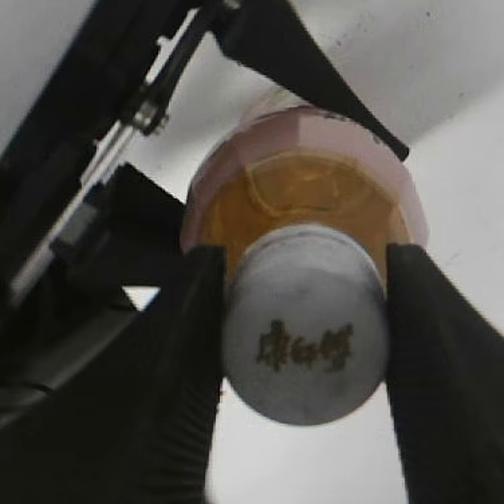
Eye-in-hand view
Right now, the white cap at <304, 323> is 1.6 centimeters from the gripper tips.
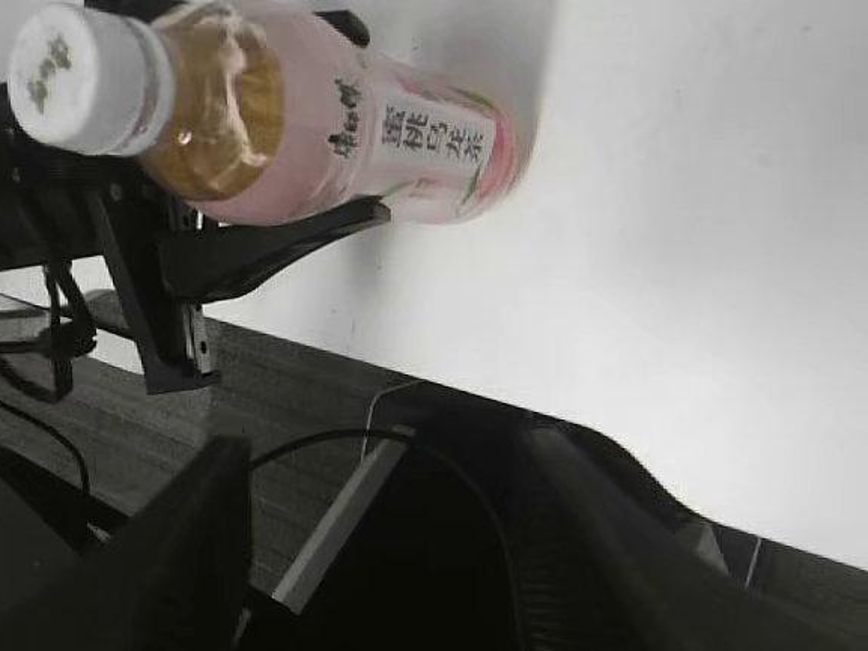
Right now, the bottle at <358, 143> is 11.0 centimeters from the gripper tips.
